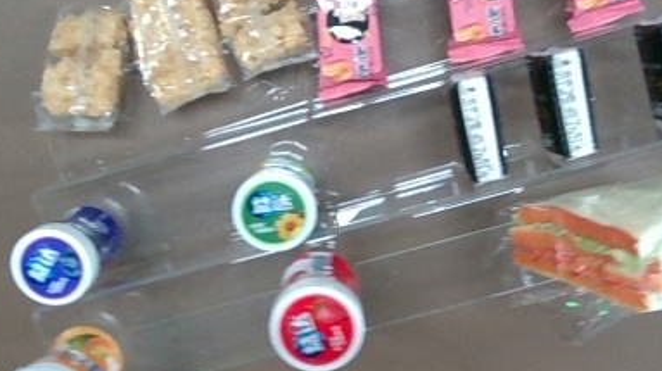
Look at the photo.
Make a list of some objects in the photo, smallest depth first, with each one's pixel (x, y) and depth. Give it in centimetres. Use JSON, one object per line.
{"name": "white round object", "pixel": [298, 185], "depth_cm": 44.2}
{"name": "small black box", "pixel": [559, 78], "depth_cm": 44.7}
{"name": "small black box", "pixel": [474, 102], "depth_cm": 45.1}
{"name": "white round object", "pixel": [52, 264], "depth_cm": 45.4}

